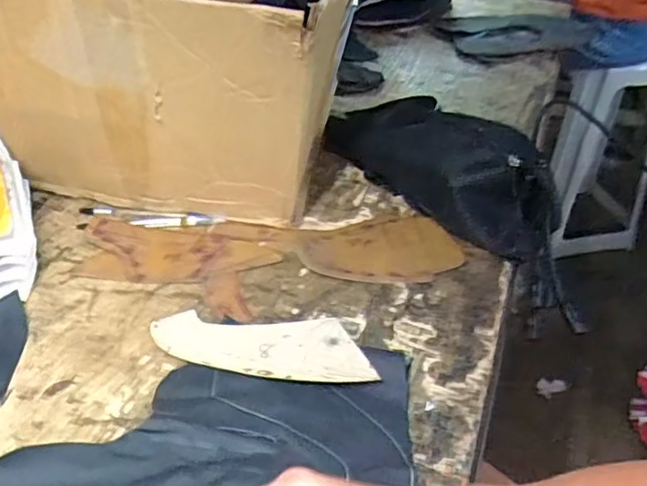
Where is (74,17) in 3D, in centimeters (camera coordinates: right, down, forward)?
(-20.8, -18.9, 50.2)

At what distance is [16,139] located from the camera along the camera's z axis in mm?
594

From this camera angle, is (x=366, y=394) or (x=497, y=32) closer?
(x=366, y=394)

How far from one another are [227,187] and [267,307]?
0.460 ft

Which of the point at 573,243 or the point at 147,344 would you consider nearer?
the point at 147,344

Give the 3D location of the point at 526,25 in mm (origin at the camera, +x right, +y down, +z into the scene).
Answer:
(362, -388, 1122)

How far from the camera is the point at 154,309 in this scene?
1.752 feet

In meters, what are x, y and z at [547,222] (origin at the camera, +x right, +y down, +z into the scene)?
(0.226, -0.021, 0.634)

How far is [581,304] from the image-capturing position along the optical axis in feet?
5.590

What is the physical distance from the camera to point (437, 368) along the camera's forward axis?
50.2 centimetres

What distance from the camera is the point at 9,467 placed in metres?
0.402

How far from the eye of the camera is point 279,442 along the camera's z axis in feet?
1.422

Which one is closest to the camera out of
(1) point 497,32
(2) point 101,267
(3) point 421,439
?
(3) point 421,439

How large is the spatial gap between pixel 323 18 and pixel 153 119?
0.591ft

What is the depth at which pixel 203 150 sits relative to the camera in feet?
1.908

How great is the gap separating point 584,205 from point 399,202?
56.88 inches

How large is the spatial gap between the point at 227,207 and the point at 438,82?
47.2 cm

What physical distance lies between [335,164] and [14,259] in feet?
1.234

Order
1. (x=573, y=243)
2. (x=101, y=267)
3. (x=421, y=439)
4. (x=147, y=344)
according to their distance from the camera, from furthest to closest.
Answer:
(x=573, y=243) → (x=101, y=267) → (x=147, y=344) → (x=421, y=439)

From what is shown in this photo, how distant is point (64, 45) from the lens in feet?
1.704

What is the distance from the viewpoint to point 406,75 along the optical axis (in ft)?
3.174

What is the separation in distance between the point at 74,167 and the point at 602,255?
1.575 metres

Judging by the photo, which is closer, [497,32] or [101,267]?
[101,267]
